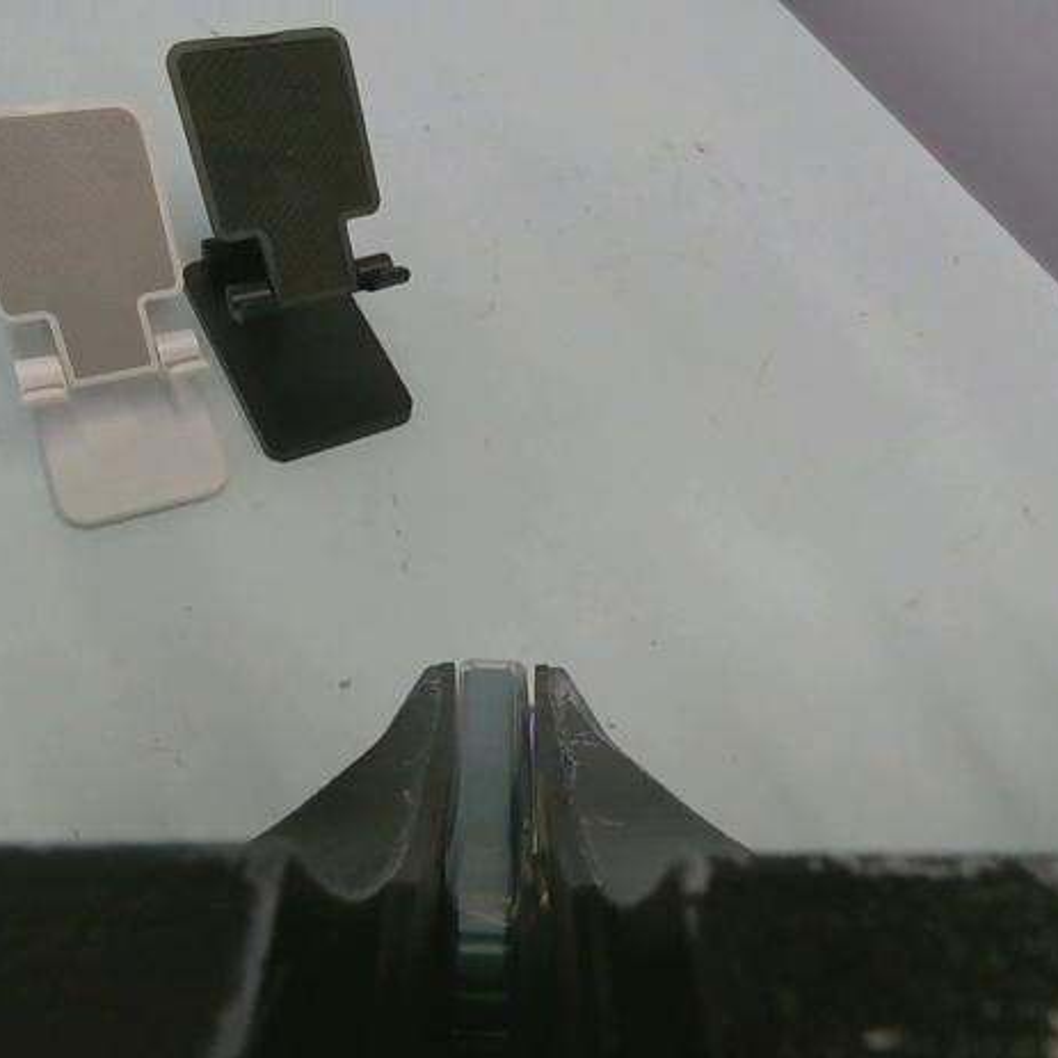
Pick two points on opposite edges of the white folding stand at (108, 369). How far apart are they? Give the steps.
True span ~ 14.4 cm
Edges: (38, 111), (147, 510)
Apparent span = sqrt((147 - 38)**2 + (510 - 111)**2) = 414 px
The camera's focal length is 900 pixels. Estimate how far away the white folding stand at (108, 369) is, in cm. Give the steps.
Depth = focal length * true span / apparent span = 900 * 14.4 / 414 = 31.3 cm
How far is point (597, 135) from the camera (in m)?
0.532
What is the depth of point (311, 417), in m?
0.389
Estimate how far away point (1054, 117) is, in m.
0.598
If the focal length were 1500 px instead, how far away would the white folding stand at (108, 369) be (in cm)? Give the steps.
Depth = focal length * true span / apparent span = 1500 * 14.4 / 414 = 52.2 cm
